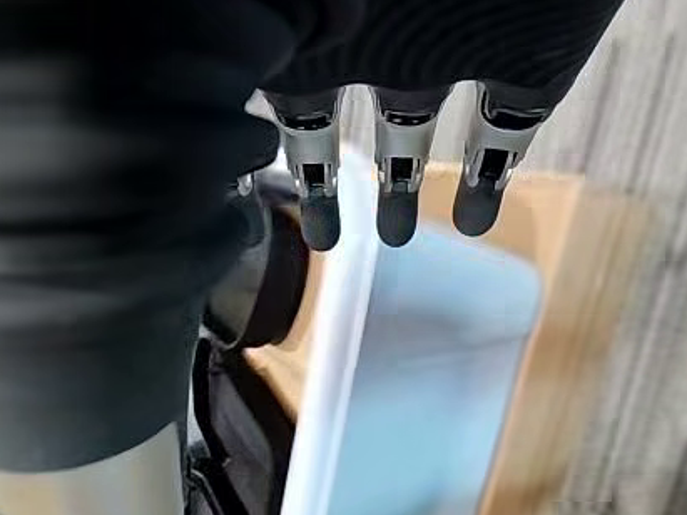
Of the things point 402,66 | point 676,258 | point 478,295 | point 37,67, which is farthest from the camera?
point 676,258

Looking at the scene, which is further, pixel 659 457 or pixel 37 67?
pixel 659 457

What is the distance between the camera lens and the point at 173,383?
0.233 ft

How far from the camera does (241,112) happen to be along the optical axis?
6.4cm

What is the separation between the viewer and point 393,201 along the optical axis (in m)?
0.174

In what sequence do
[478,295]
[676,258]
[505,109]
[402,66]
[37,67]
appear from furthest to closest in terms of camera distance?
[676,258] > [478,295] > [505,109] > [402,66] > [37,67]

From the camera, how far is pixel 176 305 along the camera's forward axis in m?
0.066

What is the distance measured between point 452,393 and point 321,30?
1.215 ft

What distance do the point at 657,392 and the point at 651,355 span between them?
4.0 centimetres

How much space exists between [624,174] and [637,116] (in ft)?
0.196

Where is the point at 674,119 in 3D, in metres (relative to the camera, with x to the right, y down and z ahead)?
(0.333, -0.138, 0.532)

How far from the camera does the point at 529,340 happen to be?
1.514 feet

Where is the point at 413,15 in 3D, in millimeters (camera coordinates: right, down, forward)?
(10, -33, 77)

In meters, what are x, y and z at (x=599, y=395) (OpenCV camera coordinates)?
(0.299, 0.161, 0.589)

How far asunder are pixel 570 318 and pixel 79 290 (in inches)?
20.02

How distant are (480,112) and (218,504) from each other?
48.8 cm

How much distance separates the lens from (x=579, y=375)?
0.546 m

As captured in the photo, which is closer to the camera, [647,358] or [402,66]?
[402,66]

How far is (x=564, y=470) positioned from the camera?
1.963 feet

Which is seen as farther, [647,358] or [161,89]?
[647,358]

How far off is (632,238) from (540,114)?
0.456 meters

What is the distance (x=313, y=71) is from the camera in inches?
3.46

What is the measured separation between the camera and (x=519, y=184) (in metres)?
0.494
